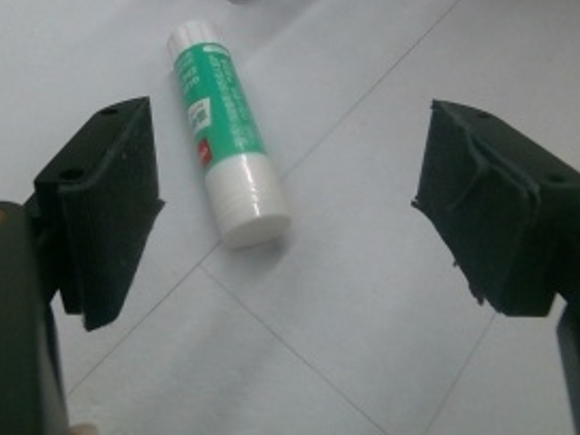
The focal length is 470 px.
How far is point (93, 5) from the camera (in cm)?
23.3
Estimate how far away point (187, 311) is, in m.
0.161
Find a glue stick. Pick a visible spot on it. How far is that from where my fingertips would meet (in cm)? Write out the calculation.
Where the fingertips would meet: pixel (279, 157), depth: about 10.8 cm
Glue stick: pixel (247, 200), depth: about 15.7 cm
Forward = object depth - fingertip depth = 15.7 - 10.8 = 4.9 cm
Right of the fingertips: about -0.9 cm
Down from the fingertips: about 1.2 cm
Total distance = sqrt(forward^2 + right^2 + down^2) = sqrt(4.9^2 + (-0.9)^2 + 1.2^2) = 5.1 cm
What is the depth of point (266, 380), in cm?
15.1
